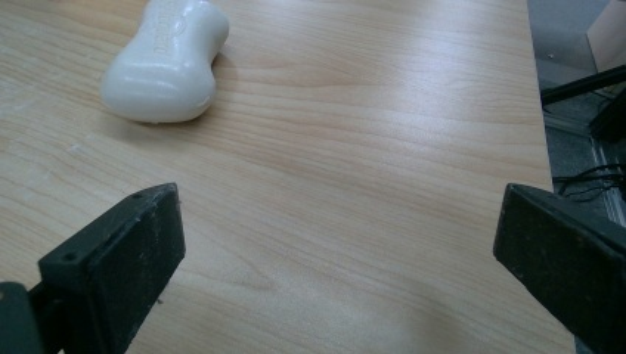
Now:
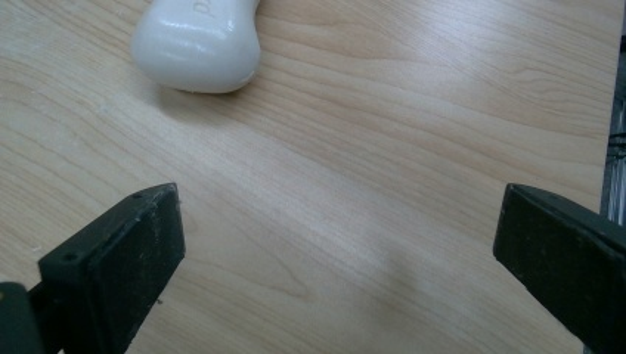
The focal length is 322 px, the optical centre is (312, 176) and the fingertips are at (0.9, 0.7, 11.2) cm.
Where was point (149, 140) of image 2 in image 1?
[116, 168]
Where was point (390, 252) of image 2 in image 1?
[353, 238]
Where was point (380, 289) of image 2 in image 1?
[346, 274]
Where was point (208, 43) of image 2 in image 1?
[167, 76]
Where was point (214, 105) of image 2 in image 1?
[177, 134]
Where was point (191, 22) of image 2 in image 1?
[151, 61]
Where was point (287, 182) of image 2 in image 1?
[246, 188]
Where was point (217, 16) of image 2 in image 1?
[174, 55]
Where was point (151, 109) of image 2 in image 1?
[119, 143]
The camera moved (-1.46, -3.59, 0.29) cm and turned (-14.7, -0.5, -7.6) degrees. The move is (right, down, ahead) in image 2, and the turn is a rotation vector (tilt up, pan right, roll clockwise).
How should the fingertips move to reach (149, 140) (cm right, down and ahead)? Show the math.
Same point in image 1: (116, 168)
Lens distortion: small
With the camera's turn undone = (116, 168) rotated by (14.7, 0.5, 7.6) degrees = (118, 56)
Disparity in y = 56 - 140 = -84 px
Pixels from centre = 56 - 176 = -120 px
Depth = (focal length * move down - pixels from centre * move ahead) / disparity = (322 * (-3.59) - (-120) * 0.29) / (-84) = (-1155.98 - (-34.8)) / (-84) = -1121.18 / (-84) = 13.3 cm
Right of the camera = (x - centre x) * depth / focal length = (149 - 312) * 13.3 / 322 = -6.7 cm
Down from the camera = (y - centre y) * depth / focal length = (140 - 176) * 13.3 / 322 = -1.5 cm
Offset = (right, down, depth) - fingertips = (-6.7, -1.5, 13.3) - (0.9, 0.7, 11.2) = (-7.6, -2.2, 2.1) cm
Between the fingers? no
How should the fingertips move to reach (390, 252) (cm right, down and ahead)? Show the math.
Same point in image 1: (353, 238)
Lens distortion: small
With the camera's turn undone = (353, 238) rotated by (14.7, 0.5, 7.6) degrees = (352, 160)
Disparity in y = 160 - 252 = -92 px
Pixels from centre = 160 - 176 = -16 px
Depth = (focal length * move down - pixels from centre * move ahead) / disparity = (322 * (-3.59) - (-16) * 0.29) / (-92) = (-1155.98 - (-4.64)) / (-92) = -1151.34 / (-92) = 12.5 cm
Right of the camera = (x - centre x) * depth / focal length = (390 - 312) * 12.5 / 322 = 3.0 cm
Down from the camera = (y - centre y) * depth / focal length = (252 - 176) * 12.5 / 322 = 3.0 cm
Offset = (right, down, depth) - fingertips = (3.0, 3.0, 12.5) - (0.9, 0.7, 11.2) = (2.1, 2.3, 1.3) cm
Between the fingers? no
